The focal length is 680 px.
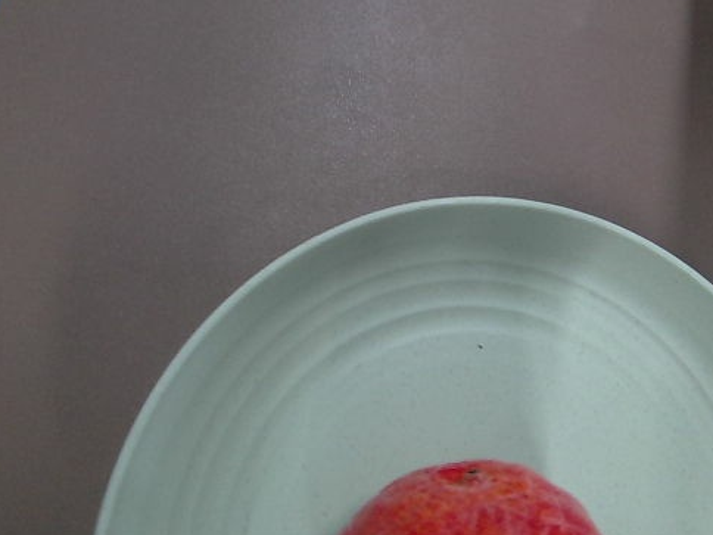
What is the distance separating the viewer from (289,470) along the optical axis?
21.3 cm

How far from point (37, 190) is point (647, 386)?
0.700 ft

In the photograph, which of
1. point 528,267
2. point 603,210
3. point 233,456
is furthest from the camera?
point 603,210

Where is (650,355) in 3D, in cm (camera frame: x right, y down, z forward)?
(10.1, 3.0, 23.3)

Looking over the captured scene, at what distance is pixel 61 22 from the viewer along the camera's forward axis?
9.09 inches

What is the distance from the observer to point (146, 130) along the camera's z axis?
22.9cm

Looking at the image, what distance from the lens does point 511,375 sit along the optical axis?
229 millimetres

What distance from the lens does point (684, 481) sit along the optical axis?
230mm

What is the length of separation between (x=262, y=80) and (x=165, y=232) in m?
0.064

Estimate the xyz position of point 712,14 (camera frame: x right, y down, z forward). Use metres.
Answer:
(0.148, -0.106, 0.278)

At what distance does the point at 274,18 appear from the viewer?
9.63 inches

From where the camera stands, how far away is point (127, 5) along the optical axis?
23.6cm

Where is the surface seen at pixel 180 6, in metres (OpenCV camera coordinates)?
(-0.062, -0.092, 0.239)

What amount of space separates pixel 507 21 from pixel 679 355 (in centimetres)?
13.9

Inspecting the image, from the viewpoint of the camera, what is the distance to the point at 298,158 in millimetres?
237

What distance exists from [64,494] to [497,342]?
0.471 ft

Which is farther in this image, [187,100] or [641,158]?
[641,158]

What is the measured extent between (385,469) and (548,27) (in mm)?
178

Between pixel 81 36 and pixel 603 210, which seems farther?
pixel 603 210

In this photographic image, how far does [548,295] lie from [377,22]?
118 mm

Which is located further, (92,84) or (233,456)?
(92,84)

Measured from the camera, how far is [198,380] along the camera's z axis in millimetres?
198

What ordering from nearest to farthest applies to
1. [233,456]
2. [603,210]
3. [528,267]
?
[233,456], [528,267], [603,210]
